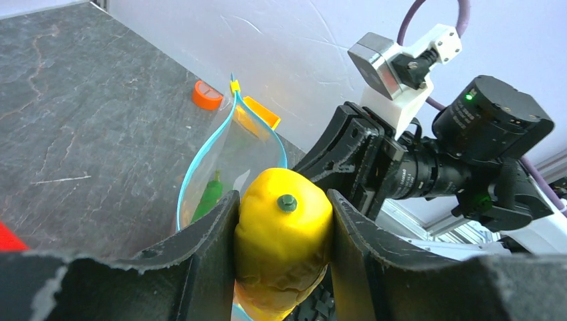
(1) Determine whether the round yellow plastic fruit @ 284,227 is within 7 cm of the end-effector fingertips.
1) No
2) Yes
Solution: 2
